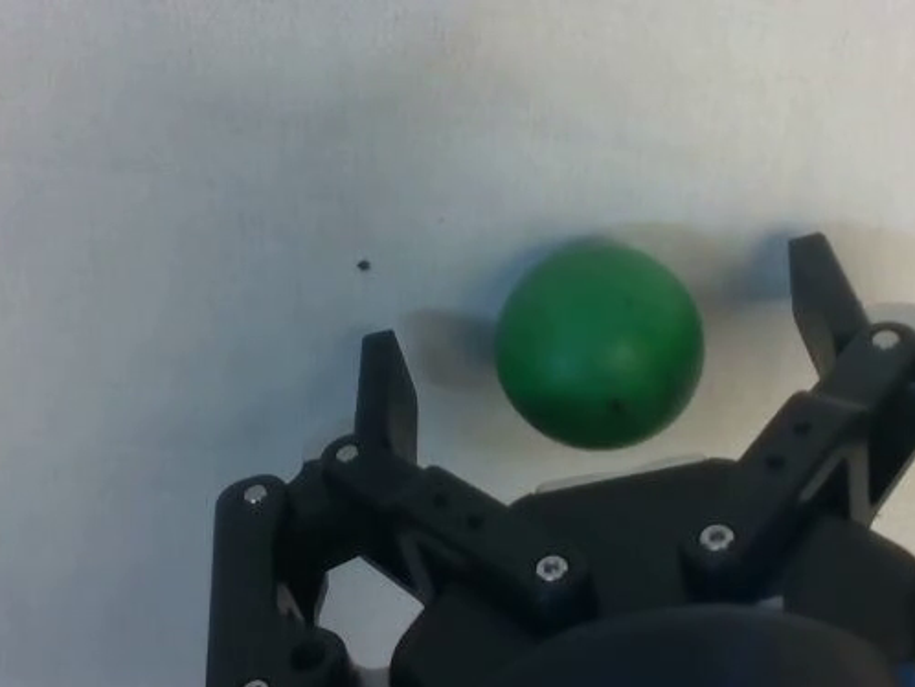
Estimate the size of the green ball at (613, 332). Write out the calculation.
True size ≈ 4.1 cm
Edge pixels: (526, 420), (672, 274)
Size in the image = sqrt((672 - 526)^2 + (420 - 274)^2) = 206 px
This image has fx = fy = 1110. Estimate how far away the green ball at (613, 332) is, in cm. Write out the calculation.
Depth = focal length * true size / size in the image = 1110 * 4.1 / 206 = 22.1 cm
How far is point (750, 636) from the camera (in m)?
0.118
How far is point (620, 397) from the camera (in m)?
0.220
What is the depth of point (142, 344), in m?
0.268
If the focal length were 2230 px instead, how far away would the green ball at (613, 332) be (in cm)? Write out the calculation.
Depth = focal length * true size / size in the image = 2230 * 4.1 / 206 = 44.4 cm
